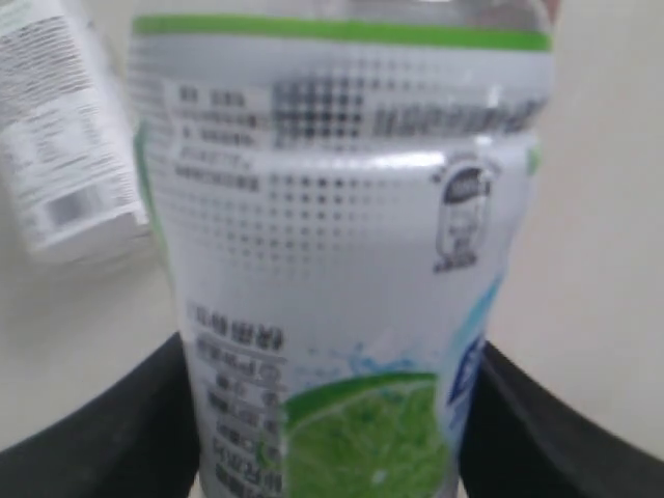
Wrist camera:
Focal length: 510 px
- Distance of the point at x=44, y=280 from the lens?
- Estimated at 11.0 inches.
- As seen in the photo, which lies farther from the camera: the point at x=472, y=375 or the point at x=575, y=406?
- I think the point at x=575, y=406.
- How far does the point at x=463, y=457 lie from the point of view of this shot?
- Around 4.1 inches.
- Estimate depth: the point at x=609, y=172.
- Maybe 12.4 inches.
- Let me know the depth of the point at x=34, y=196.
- Roughly 8.8 inches.
